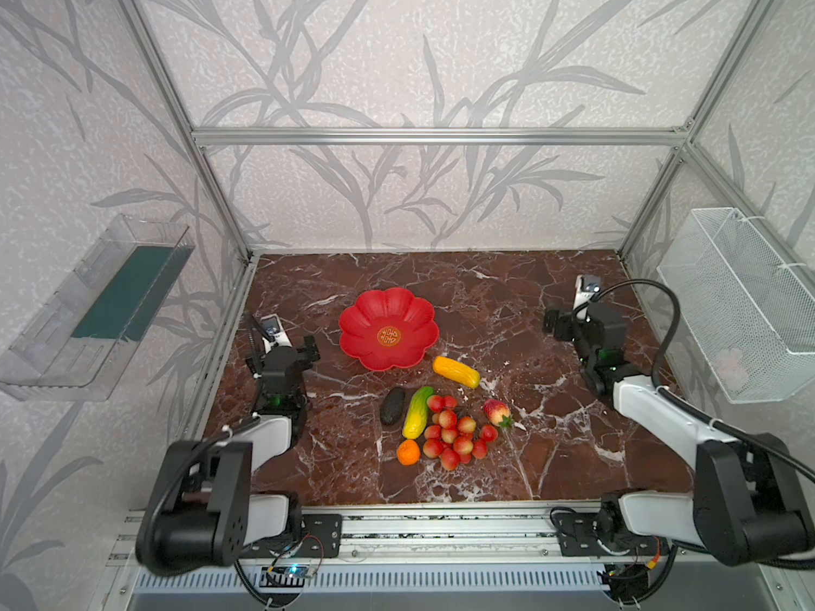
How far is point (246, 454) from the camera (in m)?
0.46
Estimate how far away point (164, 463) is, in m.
0.45
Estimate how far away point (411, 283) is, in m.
1.16
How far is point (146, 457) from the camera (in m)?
0.84
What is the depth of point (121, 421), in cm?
76.9
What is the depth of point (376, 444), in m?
0.87
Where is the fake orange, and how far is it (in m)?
(408, 452), 0.816 m
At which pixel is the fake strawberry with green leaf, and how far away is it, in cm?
(498, 413), 86.7 cm
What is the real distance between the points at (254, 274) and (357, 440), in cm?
60.6
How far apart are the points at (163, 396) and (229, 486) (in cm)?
58.1
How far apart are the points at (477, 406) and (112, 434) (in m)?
0.73
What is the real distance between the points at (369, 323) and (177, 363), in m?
0.46
